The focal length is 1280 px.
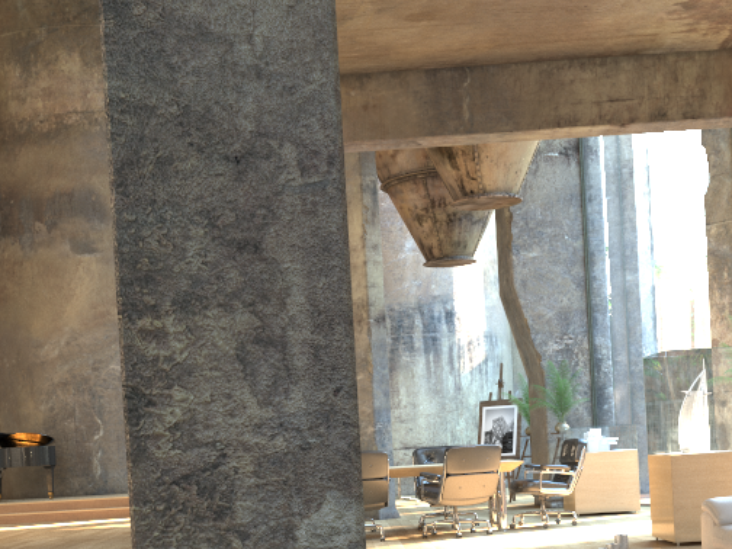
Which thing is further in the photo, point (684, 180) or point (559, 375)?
point (684, 180)

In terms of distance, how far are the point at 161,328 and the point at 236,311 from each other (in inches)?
5.7

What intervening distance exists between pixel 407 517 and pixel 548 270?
3.66 m

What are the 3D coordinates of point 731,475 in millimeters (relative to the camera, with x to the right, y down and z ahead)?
(2867, 1578, 10051)

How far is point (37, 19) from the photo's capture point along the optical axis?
24311 millimetres

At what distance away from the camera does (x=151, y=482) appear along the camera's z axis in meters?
2.38

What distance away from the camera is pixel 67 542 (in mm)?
14718

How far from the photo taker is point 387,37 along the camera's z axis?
31.4 ft

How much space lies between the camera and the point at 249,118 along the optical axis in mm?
2479

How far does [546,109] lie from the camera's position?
10409 millimetres

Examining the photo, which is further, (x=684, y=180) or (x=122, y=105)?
(x=684, y=180)

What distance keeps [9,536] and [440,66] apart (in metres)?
9.71

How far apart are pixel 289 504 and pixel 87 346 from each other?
21.7 meters

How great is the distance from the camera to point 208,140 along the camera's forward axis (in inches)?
97.3

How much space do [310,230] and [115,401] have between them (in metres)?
21.6

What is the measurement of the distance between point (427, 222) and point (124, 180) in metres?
17.0

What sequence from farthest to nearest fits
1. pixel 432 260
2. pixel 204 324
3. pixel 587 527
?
1. pixel 432 260
2. pixel 587 527
3. pixel 204 324

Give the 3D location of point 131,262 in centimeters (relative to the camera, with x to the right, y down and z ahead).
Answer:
(-45, -2, 244)

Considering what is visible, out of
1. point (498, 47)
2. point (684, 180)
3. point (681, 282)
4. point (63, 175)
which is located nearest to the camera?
point (498, 47)

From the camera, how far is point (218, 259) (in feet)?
8.01

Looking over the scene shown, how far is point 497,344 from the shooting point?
24757 mm

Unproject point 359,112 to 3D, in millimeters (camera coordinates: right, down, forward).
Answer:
(-60, -1247, 10378)

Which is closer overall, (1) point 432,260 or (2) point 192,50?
(2) point 192,50
